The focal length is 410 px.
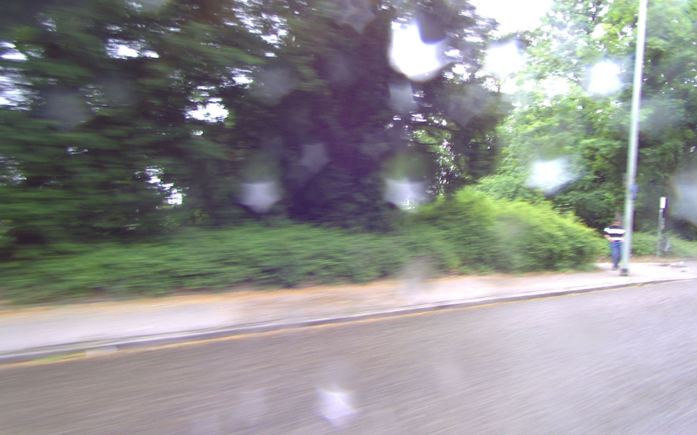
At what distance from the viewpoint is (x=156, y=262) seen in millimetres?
7034

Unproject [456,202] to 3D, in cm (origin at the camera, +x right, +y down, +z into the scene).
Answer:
(349, -45, 1319)

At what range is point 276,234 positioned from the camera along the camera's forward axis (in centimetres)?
861

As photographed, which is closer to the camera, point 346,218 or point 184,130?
point 184,130

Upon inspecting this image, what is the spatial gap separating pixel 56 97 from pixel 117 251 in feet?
8.18

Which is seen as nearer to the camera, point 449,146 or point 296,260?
point 296,260

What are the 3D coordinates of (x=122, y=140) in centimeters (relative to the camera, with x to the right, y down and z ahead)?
(-366, -120, 653)

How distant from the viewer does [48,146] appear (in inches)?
232

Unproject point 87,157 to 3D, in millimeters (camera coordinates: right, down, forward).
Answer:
(-4228, -928, 6536)

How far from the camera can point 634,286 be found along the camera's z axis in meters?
9.86

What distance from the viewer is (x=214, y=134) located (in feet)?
42.3

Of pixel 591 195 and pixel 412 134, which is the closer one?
pixel 412 134

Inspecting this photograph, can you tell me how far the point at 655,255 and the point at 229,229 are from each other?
17.2 metres

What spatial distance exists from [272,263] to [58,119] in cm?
460

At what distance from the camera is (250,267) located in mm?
7921

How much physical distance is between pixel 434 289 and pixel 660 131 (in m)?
20.3

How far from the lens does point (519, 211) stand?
12.2 metres

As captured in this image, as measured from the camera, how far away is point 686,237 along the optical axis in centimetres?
1981

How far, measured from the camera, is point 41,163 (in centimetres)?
620

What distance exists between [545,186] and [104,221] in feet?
70.7

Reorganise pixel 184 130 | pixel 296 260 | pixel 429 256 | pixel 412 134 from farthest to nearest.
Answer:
pixel 412 134 → pixel 429 256 → pixel 296 260 → pixel 184 130

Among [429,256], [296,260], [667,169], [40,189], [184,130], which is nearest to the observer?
[40,189]

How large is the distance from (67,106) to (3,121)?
2.63 feet
